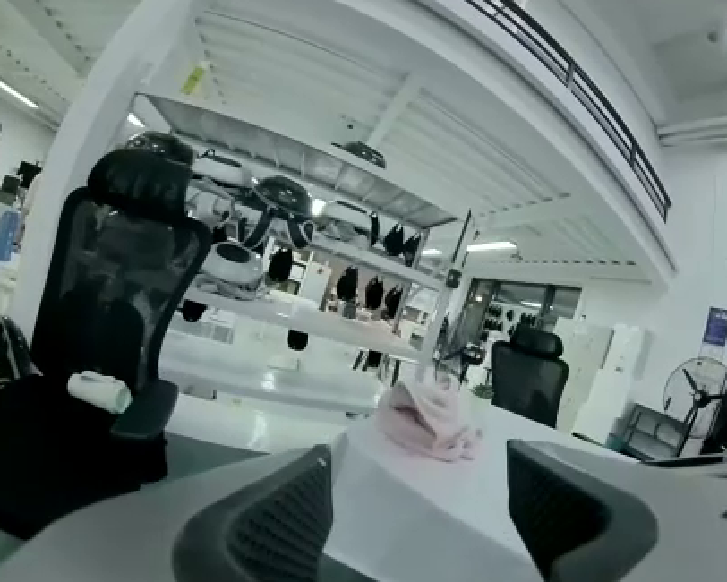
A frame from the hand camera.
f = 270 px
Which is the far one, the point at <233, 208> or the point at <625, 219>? The point at <625, 219>
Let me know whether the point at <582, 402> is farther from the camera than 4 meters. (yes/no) No
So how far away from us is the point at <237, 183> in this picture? 1.20 meters
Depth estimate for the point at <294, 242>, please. 1.14 meters
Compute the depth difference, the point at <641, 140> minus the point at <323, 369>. 0.32 meters
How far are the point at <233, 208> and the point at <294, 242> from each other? 0.30 meters
